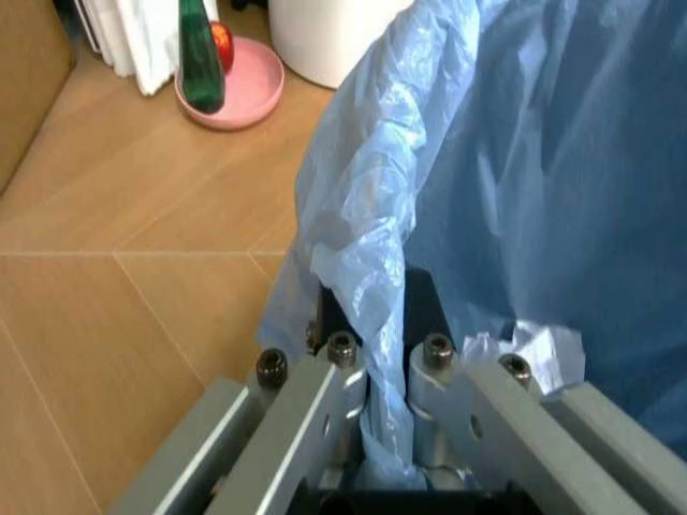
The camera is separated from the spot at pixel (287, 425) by 0.071 meters.
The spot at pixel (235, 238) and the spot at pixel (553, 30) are 0.475 meters apart.
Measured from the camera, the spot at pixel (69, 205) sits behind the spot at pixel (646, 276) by 0.359 meters.
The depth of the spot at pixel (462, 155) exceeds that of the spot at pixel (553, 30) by 0.032 meters.
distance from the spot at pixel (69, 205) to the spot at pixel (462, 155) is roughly 0.616 meters
